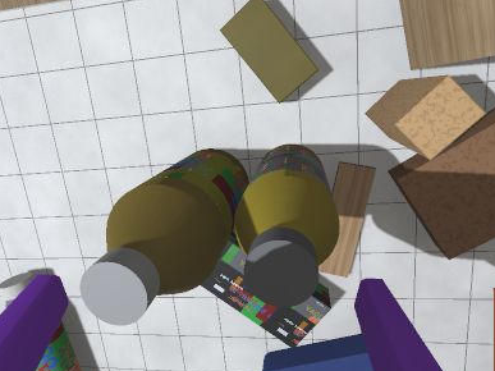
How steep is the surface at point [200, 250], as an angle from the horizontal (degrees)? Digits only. 59
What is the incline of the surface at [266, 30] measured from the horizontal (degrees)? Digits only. 0
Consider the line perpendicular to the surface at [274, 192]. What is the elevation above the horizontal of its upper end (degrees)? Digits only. 26
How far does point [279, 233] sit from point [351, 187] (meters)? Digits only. 0.157
